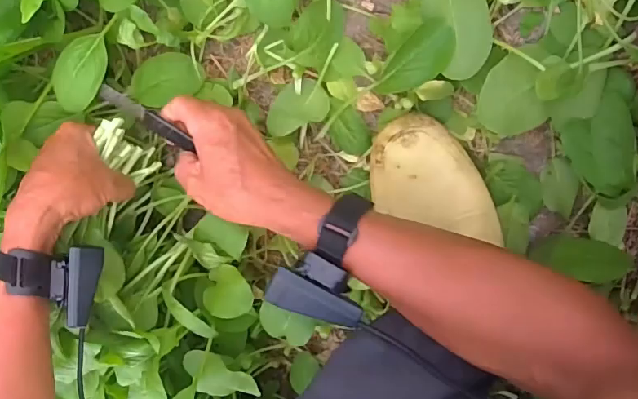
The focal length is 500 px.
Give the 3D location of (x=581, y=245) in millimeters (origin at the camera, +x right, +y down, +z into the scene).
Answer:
(232, 45, 396)

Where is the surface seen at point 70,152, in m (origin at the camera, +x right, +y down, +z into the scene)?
(-0.205, -0.037, 0.378)

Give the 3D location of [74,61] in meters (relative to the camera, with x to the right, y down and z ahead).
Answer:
(-0.210, -0.118, 0.383)

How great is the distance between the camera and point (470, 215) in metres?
0.404

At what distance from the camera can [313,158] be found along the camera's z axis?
1.612 feet

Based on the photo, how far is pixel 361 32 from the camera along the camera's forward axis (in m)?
0.414

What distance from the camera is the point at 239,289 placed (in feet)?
1.496

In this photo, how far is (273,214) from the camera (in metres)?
0.361

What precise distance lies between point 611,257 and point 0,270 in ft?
1.586

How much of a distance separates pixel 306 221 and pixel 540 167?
0.729 ft

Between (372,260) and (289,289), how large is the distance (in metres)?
0.061

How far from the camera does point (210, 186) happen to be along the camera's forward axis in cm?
38.2

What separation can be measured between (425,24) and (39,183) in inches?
13.10

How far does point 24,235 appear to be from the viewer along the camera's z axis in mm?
331

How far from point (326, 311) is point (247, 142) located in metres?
0.144

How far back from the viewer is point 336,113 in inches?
17.65

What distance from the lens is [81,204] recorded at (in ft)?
1.230
